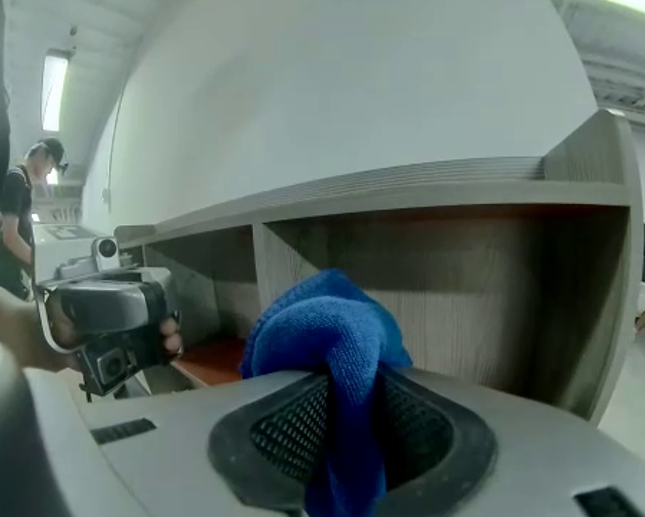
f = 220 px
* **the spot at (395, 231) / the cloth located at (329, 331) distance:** 191 millimeters
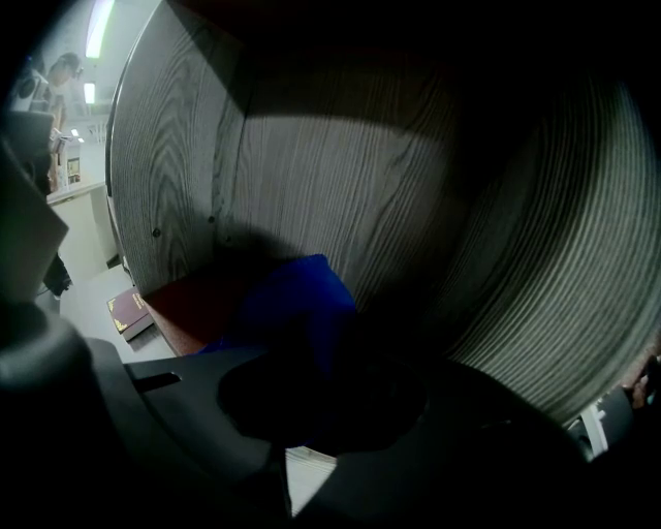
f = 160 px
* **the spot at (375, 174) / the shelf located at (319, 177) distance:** 49 millimeters
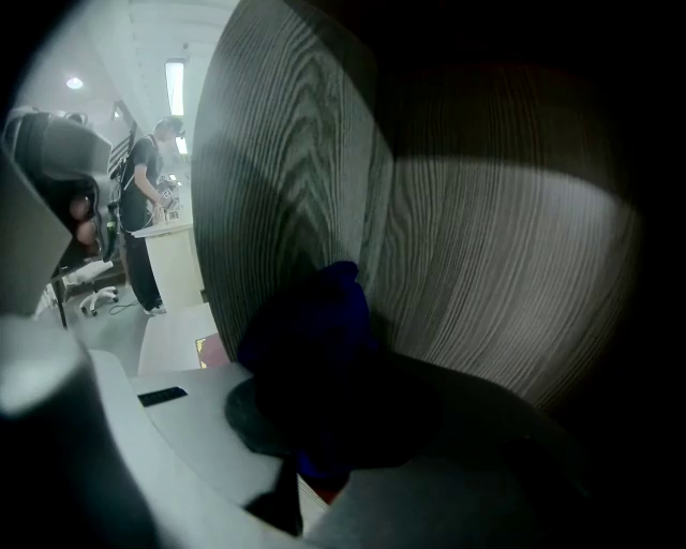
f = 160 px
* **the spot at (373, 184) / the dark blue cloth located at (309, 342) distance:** 116 millimeters
